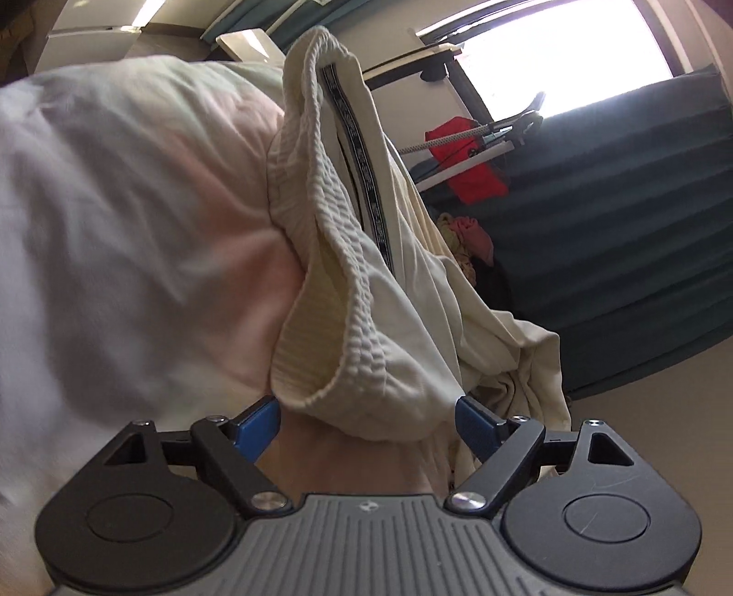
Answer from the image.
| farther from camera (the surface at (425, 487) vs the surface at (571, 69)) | surface at (571, 69) |
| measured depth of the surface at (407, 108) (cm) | 153.3 |
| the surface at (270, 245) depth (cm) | 25.0 |
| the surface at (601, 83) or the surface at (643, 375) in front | surface at (601, 83) |
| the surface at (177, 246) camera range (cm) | 17.6 |
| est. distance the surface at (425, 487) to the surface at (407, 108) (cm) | 173.4 |
